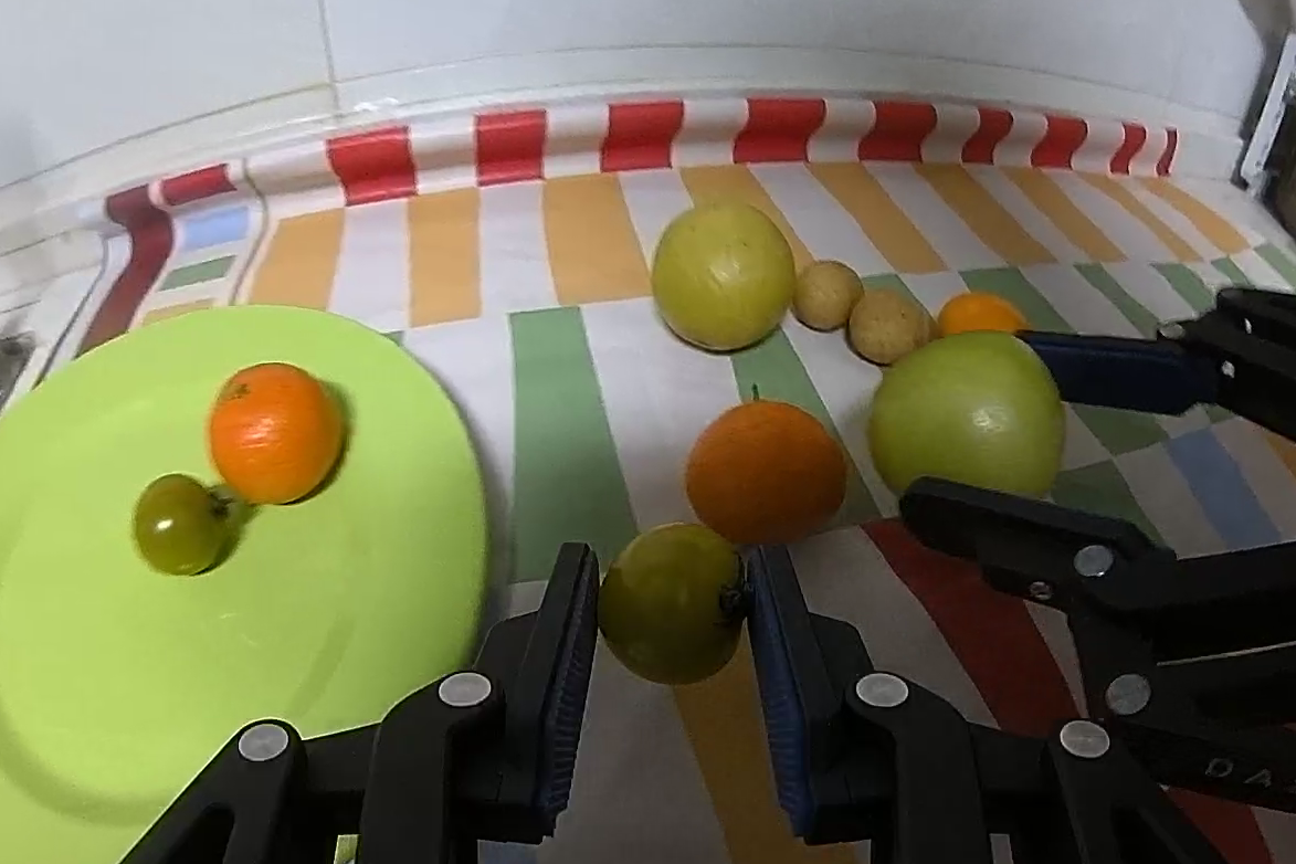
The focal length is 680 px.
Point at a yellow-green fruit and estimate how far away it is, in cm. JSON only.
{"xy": [725, 276], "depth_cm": 21.3}
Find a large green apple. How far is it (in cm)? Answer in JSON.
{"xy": [968, 420], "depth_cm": 13.7}
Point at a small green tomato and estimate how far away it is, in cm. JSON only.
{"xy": [183, 525], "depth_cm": 14.3}
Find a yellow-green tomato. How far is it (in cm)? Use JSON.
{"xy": [672, 602], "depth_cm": 10.9}
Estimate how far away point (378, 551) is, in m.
0.158
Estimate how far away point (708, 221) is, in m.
0.219
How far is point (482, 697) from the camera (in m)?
0.076
